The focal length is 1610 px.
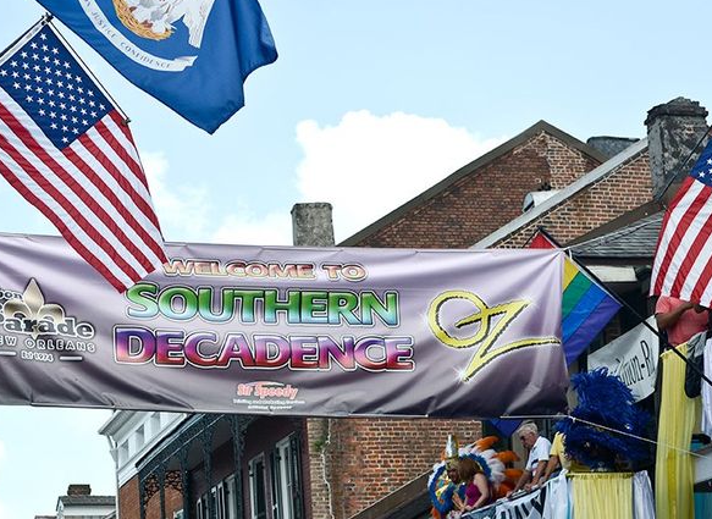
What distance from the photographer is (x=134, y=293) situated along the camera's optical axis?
1200 centimetres

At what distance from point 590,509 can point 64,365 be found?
15.8 ft

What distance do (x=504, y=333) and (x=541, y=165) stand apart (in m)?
16.5

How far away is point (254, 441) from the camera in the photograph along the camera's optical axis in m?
28.1

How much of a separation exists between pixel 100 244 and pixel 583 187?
15563 millimetres

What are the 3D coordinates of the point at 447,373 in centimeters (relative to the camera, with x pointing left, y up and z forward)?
(-71, -89, 1257)

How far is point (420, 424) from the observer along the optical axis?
26.5m

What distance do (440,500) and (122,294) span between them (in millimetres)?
6140

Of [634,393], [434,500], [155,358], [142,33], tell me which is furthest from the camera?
[434,500]

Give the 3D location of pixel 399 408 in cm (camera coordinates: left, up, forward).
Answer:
(-34, -115, 1245)

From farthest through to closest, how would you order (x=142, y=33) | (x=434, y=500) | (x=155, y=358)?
(x=434, y=500), (x=155, y=358), (x=142, y=33)

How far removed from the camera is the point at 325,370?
12215 millimetres

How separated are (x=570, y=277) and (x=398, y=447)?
41.1 feet

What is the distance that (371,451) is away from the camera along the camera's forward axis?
1013 inches

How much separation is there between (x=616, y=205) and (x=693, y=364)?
13.4 meters

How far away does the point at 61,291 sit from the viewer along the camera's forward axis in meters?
11.8

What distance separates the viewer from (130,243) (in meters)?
10.9

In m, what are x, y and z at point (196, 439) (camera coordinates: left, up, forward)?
(2.84, -3.19, 28.64)

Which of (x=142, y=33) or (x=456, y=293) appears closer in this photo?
(x=142, y=33)

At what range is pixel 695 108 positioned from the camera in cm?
1967

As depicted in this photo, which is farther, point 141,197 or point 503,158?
point 503,158

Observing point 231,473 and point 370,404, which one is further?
point 231,473

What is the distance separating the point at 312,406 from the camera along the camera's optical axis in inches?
480
